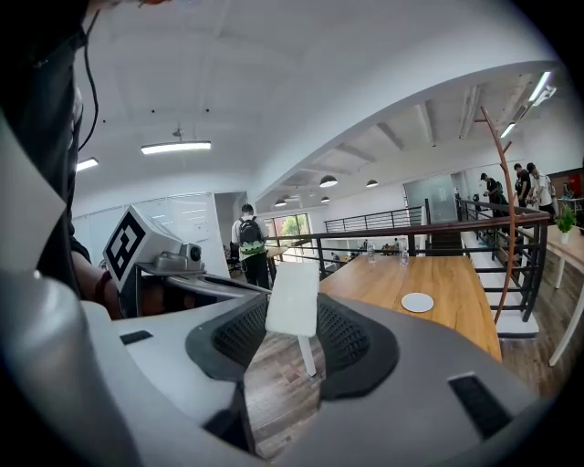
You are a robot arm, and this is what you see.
Depth to point x=341, y=209, please. Measure in m. A rough figure will do. 7.0
Estimate depth: the food at pixel x=292, y=296. Measure in m. A rough figure will do. 0.1
What's the camera depth reading for point x=274, y=209 in m? A rough figure will do. 6.1
Let me know the depth of point x=281, y=164. Measure in m. A rough figure will do. 2.3
Estimate how far from the lens point x=272, y=266 is. Measure in m. A rough figure will do. 2.4
Measure the straight-line distance from the food at pixel x=292, y=296 to point x=341, y=209. Measure in m. A rough figure will do. 7.4
